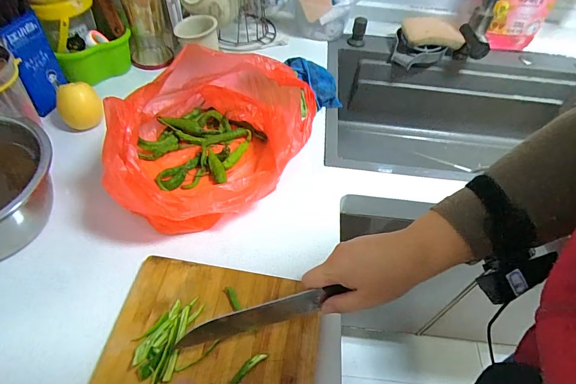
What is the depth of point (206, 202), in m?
0.440
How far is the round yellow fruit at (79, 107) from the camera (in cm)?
58.1
